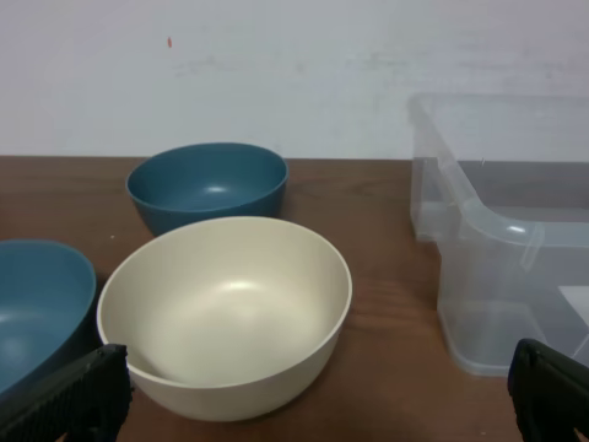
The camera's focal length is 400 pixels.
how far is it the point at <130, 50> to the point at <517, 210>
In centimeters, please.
Roughly 53.7 cm in a straight line.
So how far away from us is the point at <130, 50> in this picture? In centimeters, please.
About 54.0 cm from the camera.
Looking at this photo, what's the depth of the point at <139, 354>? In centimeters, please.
Close to 27.4 cm.
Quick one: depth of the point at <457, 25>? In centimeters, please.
49.2 cm from the camera.
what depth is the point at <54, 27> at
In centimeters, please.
It's roughly 53.3 cm from the lens.
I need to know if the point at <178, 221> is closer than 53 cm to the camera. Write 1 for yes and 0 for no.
1
